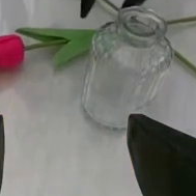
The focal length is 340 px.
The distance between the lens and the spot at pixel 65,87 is 319 millimeters.
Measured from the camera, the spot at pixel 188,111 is 329 millimeters away.
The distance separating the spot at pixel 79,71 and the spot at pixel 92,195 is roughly 123 millimeters.
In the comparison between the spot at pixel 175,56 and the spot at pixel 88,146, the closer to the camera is the spot at pixel 88,146.
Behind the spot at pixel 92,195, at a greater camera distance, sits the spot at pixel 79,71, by 72 millimeters.
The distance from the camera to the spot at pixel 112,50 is 243 millimeters.
